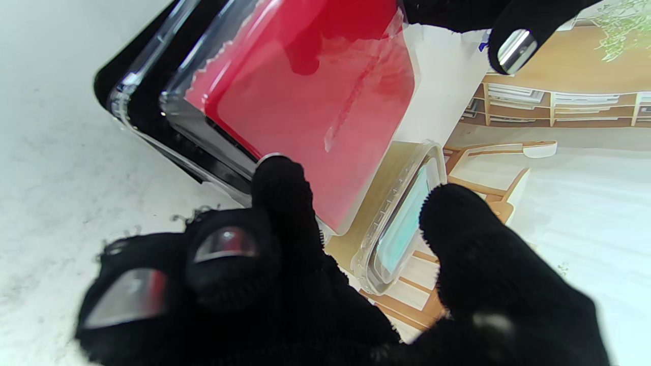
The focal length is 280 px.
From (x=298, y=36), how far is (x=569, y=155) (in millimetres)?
552

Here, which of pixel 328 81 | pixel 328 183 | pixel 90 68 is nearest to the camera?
pixel 90 68

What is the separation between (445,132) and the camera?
0.49m

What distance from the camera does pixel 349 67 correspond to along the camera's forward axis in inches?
6.06

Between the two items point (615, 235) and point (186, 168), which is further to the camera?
point (615, 235)

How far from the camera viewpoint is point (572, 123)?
50.9 centimetres

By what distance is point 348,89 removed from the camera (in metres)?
0.16

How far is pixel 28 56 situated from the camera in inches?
3.99

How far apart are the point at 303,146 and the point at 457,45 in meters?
0.39

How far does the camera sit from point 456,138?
0.63 metres

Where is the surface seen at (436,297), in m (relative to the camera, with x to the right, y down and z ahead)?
(0.182, 0.167, 0.420)

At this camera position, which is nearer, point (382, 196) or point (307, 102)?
point (307, 102)

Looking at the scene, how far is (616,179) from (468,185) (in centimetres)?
19.7

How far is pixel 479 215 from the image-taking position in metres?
0.09

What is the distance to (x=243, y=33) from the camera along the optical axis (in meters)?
0.11

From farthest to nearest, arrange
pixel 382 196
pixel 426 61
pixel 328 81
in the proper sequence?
pixel 426 61
pixel 382 196
pixel 328 81

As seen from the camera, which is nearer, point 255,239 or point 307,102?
point 255,239

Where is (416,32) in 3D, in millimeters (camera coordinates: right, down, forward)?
(113, -174, 311)

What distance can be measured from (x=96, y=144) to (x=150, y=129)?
0.148 feet

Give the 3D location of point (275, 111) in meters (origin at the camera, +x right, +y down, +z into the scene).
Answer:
(-0.019, -0.036, 0.132)

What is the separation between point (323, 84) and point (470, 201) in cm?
9.5

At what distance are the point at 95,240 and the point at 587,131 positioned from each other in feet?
2.26

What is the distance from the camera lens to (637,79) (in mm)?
505
